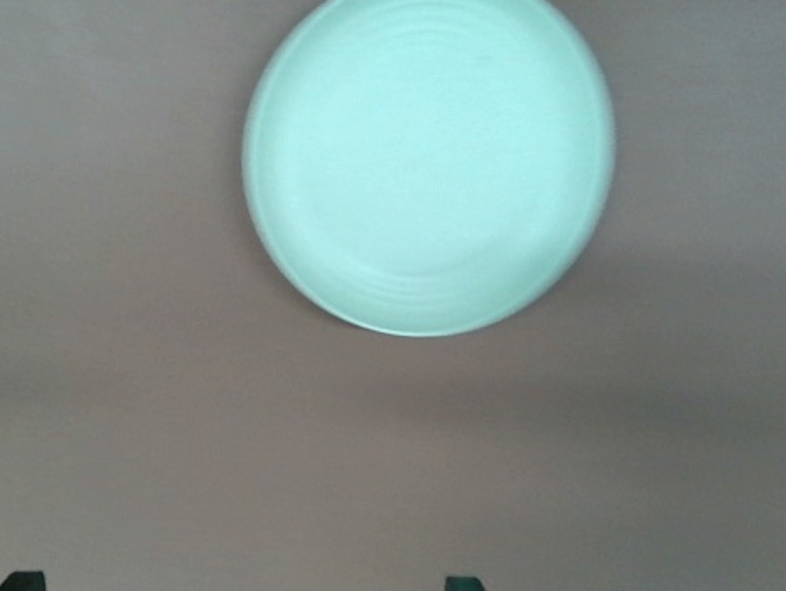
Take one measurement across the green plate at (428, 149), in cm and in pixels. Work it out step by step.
Actual span ≈ 24.1 cm
Opposite edges: (243, 152), (613, 152)
Span in pixels = 613 - 243 = 370 px
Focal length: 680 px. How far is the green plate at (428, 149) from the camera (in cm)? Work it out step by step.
Distance = focal length · actual span / span in pixels = 680 · 24.1 / 370 = 44.3 cm
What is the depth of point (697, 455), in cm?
49.2
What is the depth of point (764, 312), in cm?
45.9
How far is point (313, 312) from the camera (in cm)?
48.5
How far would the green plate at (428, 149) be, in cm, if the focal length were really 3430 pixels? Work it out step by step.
Distance = focal length · actual span / span in pixels = 3430 · 24.1 / 370 = 223.4 cm
